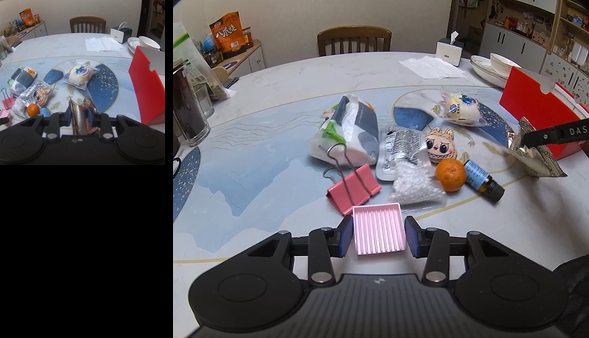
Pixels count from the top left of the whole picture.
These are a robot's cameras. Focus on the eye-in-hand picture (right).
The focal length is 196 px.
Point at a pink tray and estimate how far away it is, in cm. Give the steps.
Pixel: (378, 229)
Opposite edges: (376, 204), (381, 253)
Apparent size = √((381 − 376)² + (253 − 204)²) = 49 px
True size ≈ 4.2 cm
Distance = focal length × true size ÷ apparent size = 196 × 4.2 ÷ 49 = 16.8 cm
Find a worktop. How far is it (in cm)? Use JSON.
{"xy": [264, 161], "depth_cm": 24.1}
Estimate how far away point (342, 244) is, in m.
0.10
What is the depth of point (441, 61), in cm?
54.8
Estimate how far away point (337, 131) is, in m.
0.21
